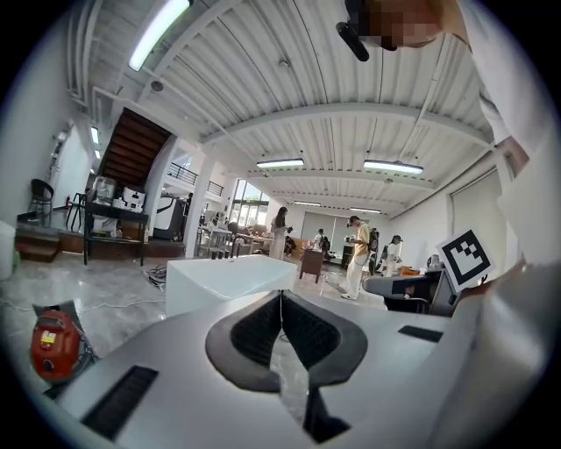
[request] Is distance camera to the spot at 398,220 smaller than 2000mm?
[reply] No.
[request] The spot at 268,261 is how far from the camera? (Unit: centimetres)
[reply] 181cm.
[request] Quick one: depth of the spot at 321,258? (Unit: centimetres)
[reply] 301cm.
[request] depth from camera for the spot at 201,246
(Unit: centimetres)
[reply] 341cm.
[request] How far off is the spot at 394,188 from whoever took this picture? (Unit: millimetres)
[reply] 3185mm.
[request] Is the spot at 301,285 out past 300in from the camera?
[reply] No.
